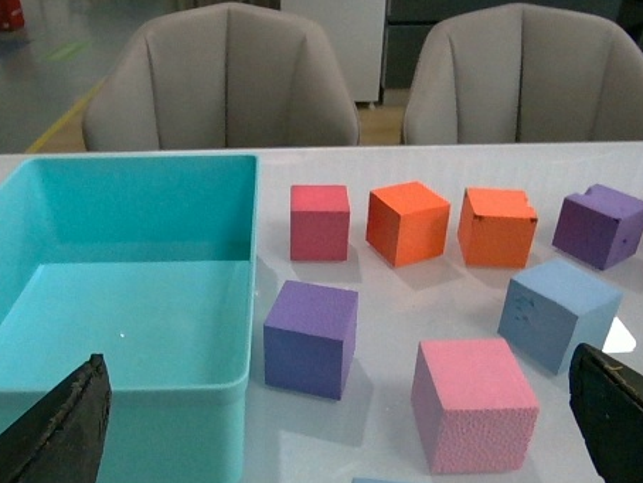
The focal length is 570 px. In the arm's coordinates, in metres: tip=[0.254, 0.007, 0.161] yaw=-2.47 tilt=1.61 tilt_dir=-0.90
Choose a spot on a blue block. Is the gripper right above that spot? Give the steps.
Blue block: pixel (557, 313)
Spot straight below the gripper: below the picture
Gap right in the picture ~ 0.211 m
Gap up in the picture ~ 0.262 m
Picture right, in the arm's axes = (cos(yaw), sin(yaw)) = (cos(-2.47), sin(-2.47)) = (-0.783, -0.622)
Picture up, in the arm's axes = (-sin(yaw), cos(yaw)) = (0.622, -0.783)
Move = gap right * picture right + gap up * picture up = 0.211 * (-0.783, -0.622) + 0.262 * (0.622, -0.783) = (-0.002, -0.336) m
Target = tip + move = (0.254, 0.007) + (-0.002, -0.336) = (0.252, -0.329) m
Distance to move = sqrt((-0.002)**2 + (-0.336)**2) = 0.336 m
Lined up (within 0.02 m)? 0.336 >= 0.02, so no
